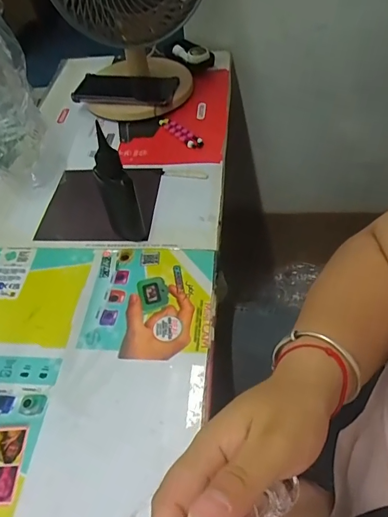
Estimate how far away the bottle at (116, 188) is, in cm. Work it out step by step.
Edges: (95, 120), (136, 241)
Actual span ≈ 14.3 cm
Span in pixels = √((136 - 95)² + (241 - 120)²) = 128 px
Focal length ≈ 410 px
Depth = focal length × actual span / span in pixels = 410 × 14.3 / 128 = 45.8 cm
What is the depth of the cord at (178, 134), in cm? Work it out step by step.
Edges: (159, 120), (201, 147)
Actual span ≈ 7.6 cm
Span in pixels = √((201 - 159)² + (147 - 120)²) = 50 px
Depth = focal length × actual span / span in pixels = 410 × 7.6 / 50 = 62.3 cm
